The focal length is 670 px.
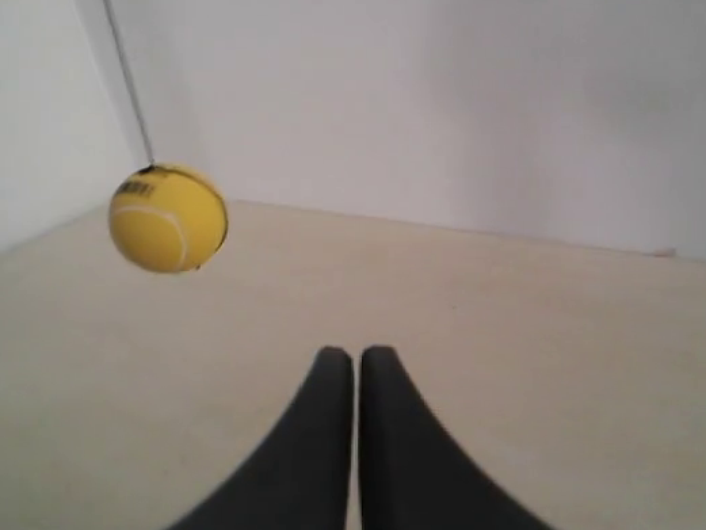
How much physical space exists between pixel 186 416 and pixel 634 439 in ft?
1.04

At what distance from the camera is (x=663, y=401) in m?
0.44

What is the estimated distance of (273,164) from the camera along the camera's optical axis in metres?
0.84

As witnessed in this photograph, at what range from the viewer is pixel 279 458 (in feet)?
0.27

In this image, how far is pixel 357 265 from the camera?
0.71m

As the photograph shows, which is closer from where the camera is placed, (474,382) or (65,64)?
(474,382)

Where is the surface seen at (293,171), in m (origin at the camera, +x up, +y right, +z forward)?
(0.117, -0.074, 0.828)

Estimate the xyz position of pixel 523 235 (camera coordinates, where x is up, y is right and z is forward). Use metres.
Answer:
(0.030, 0.174, 0.676)

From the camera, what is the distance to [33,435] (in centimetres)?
54.2

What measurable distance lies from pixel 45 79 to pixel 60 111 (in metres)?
0.05

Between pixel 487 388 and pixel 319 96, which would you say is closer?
pixel 487 388

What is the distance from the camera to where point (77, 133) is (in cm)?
93.9

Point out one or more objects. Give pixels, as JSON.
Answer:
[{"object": "ball", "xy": [167, 216]}]

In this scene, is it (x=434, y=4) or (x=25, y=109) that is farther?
(x=25, y=109)

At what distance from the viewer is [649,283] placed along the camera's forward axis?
566mm

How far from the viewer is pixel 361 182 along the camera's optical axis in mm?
770

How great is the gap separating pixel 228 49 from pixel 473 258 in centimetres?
37.7

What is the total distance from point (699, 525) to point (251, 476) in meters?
0.35
